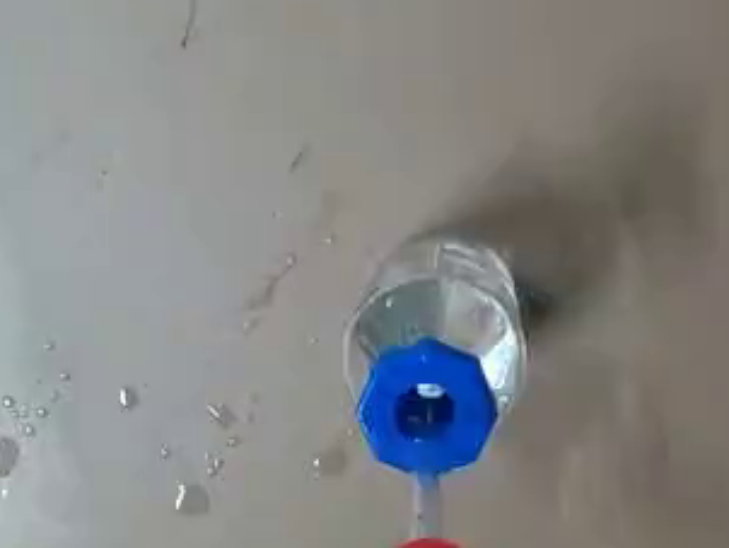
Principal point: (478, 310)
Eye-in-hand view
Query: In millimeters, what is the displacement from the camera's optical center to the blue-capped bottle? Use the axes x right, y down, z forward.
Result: (-11, 11, 237)
